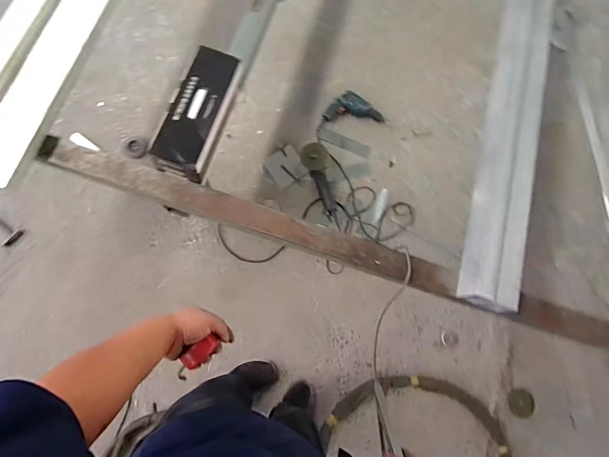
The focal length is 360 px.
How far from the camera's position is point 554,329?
113.3cm

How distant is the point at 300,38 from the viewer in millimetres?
1875

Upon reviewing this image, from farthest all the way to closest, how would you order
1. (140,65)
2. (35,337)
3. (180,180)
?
(140,65), (35,337), (180,180)

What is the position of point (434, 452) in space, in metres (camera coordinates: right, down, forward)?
(0.477, 0.826, 1.386)

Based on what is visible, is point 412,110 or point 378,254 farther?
point 412,110

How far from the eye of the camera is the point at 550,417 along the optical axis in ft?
4.99

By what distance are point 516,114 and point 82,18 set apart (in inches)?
56.94

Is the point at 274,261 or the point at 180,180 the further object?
the point at 274,261

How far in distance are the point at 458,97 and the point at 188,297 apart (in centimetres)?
164.9

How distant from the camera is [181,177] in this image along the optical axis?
3.362ft

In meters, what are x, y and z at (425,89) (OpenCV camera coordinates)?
(0.600, -0.692, 1.808)

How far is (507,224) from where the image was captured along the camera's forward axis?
1.09 metres

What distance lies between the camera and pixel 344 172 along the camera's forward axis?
63.33 inches

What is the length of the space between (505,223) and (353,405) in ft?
2.80

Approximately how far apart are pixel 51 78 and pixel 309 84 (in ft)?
3.44

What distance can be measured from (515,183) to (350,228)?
625 millimetres

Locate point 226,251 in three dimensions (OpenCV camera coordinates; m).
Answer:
(-0.319, 0.094, 1.446)

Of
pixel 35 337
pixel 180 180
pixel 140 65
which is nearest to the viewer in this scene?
pixel 180 180

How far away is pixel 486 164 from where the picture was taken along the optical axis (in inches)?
45.29

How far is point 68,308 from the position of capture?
1.31 meters

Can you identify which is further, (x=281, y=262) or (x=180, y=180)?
(x=281, y=262)

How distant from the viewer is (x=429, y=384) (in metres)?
1.48

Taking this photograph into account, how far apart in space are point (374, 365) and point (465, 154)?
111.1 cm
